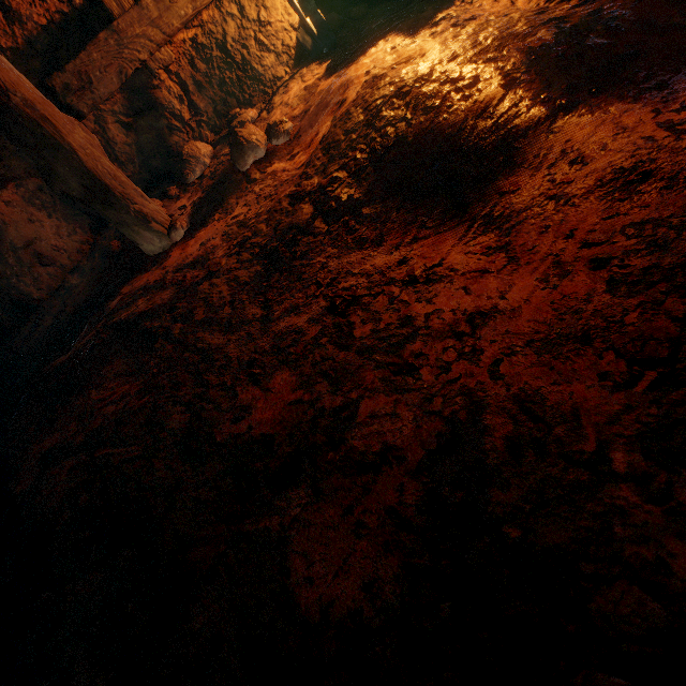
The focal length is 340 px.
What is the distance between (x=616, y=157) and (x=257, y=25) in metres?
3.41

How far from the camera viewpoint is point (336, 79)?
2637 millimetres

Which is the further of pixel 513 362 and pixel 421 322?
pixel 421 322

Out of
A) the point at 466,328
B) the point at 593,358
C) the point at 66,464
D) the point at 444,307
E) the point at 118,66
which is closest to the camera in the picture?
the point at 593,358

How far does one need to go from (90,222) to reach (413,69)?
10.3ft

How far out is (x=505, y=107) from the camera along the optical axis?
1.66m

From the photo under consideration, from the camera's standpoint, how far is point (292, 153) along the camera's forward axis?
2.73 metres

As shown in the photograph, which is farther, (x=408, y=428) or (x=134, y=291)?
(x=134, y=291)

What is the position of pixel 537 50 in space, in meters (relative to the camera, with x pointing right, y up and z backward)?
(0.96, 1.44, -1.70)

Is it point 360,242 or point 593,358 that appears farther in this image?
point 360,242

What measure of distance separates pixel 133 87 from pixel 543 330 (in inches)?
151

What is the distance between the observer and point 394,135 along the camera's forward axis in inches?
76.7

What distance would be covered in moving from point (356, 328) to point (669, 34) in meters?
1.85

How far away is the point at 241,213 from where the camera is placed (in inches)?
100

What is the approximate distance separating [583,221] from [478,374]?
72cm

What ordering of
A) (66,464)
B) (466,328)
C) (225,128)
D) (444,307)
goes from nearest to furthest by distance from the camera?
(466,328), (444,307), (66,464), (225,128)

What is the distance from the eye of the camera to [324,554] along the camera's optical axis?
3.18 ft

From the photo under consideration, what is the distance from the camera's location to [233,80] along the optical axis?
3.28 m

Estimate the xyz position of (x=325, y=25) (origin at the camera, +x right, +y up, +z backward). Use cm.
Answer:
(-16, 289, -312)

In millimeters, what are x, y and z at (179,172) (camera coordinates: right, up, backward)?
(-1513, 1582, -3174)

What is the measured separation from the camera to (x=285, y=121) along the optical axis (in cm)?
283

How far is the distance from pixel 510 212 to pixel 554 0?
65.5 inches

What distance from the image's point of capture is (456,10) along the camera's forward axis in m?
2.43
